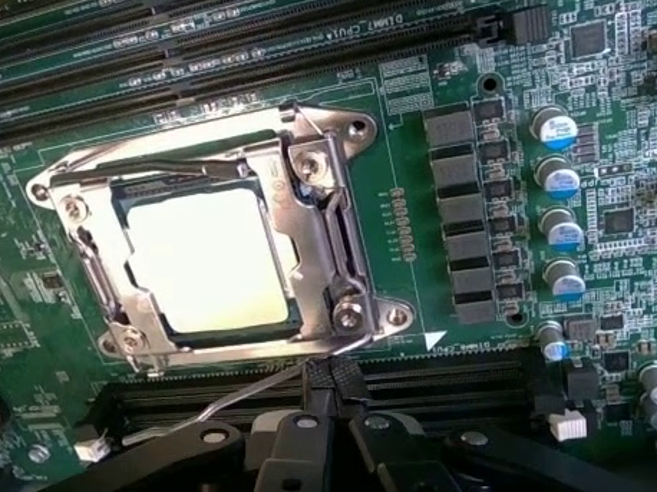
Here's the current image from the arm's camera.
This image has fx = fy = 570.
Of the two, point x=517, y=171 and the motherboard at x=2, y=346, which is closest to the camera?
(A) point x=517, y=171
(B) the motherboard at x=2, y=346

A

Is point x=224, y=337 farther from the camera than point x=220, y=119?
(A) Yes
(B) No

A

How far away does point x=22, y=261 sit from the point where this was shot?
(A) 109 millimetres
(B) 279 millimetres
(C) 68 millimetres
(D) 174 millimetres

D

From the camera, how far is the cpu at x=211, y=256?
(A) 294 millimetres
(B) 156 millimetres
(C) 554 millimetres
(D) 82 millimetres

B

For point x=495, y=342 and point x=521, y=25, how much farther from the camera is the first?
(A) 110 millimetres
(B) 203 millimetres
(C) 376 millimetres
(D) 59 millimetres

D

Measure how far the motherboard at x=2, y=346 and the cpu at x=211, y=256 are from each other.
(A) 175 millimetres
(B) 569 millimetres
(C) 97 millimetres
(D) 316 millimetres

C

